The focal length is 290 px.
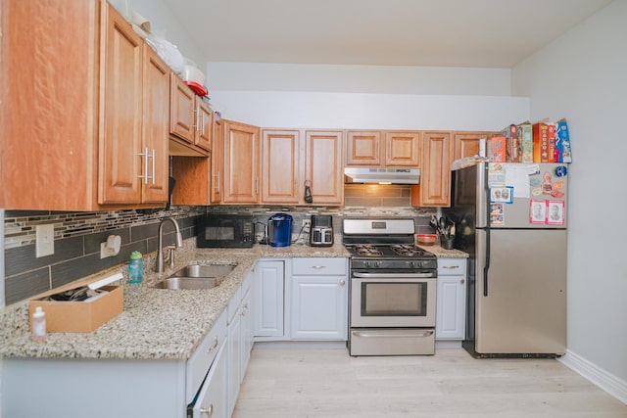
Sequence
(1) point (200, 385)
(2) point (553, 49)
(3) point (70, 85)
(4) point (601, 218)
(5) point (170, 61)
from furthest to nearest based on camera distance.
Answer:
(2) point (553, 49) > (4) point (601, 218) > (5) point (170, 61) > (1) point (200, 385) > (3) point (70, 85)

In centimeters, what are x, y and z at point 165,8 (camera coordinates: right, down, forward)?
(-109, -147, 214)

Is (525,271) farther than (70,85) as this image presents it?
Yes

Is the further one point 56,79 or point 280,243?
point 280,243

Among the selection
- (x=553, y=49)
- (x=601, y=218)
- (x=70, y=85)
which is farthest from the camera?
(x=553, y=49)

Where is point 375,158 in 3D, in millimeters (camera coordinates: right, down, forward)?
(601, -492, 2832)

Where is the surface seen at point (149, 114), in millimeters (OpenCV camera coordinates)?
(-702, -407, 1254)

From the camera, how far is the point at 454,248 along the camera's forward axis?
277 cm

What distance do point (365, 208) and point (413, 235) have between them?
569 millimetres

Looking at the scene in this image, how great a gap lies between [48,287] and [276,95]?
2.37m

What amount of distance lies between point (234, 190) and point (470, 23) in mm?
2378

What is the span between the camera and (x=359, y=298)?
2.49m

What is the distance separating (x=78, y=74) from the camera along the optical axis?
949 mm

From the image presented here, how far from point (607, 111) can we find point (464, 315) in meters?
1.89

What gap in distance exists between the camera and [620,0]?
6.68 feet

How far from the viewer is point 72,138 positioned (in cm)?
96

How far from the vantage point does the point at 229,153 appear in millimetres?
2539

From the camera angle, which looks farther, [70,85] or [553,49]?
[553,49]

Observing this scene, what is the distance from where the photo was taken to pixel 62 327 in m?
1.05

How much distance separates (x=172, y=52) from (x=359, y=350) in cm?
251

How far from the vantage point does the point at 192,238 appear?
270cm

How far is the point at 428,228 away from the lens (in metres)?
3.17

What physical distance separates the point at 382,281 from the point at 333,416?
1051 millimetres
